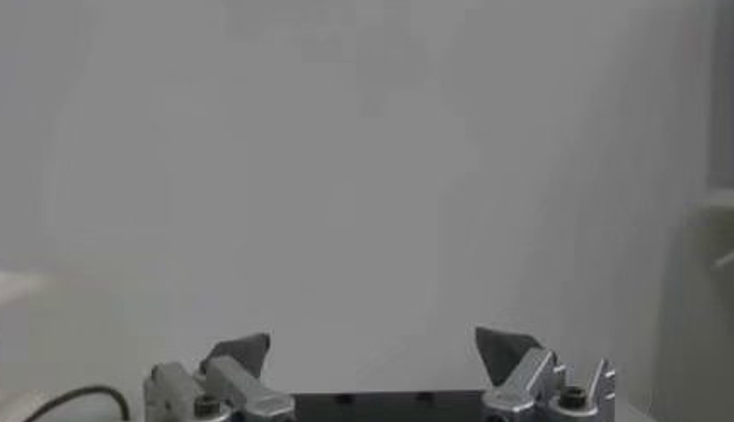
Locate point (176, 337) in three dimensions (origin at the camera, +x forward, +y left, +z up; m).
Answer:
(0.527, 0.181, -0.120)

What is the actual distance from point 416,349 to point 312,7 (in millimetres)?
339

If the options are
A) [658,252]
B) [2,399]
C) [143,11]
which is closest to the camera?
[2,399]

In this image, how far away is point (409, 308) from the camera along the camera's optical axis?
54.8 cm

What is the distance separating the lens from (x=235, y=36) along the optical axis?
50.6 centimetres

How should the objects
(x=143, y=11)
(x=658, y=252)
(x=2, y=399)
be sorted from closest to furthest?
(x=2, y=399), (x=143, y=11), (x=658, y=252)

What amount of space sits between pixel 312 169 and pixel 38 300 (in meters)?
0.280

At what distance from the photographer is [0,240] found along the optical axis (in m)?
0.501

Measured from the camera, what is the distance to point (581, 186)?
560 mm

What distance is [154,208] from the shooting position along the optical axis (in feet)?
1.682

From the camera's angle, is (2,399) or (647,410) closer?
(2,399)

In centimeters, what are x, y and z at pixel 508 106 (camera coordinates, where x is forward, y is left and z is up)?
(54.5, -13.6, 10.1)

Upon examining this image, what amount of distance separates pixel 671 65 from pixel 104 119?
21.54 inches

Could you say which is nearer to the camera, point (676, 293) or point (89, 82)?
point (89, 82)

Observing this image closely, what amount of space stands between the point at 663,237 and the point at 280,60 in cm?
42.1

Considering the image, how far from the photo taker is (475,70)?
1.764 feet

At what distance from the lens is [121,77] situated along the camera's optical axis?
500 mm

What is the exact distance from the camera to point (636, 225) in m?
0.570

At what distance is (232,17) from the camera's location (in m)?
0.504

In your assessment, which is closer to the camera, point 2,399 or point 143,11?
point 2,399

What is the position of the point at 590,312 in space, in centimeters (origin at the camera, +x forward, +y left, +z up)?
(57.2, -22.8, -10.4)

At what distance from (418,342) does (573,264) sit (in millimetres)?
175

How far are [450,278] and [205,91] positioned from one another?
0.290 m
